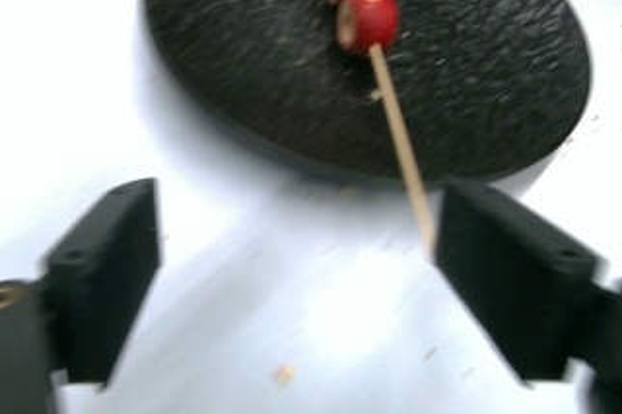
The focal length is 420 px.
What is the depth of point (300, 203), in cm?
16.6
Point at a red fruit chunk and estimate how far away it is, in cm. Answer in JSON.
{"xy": [368, 10], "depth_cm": 17.8}
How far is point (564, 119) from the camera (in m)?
0.17
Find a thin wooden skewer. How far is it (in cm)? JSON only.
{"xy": [407, 162], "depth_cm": 15.5}
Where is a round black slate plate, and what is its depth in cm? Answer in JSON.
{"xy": [486, 59], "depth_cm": 19.9}
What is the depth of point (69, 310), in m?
0.07
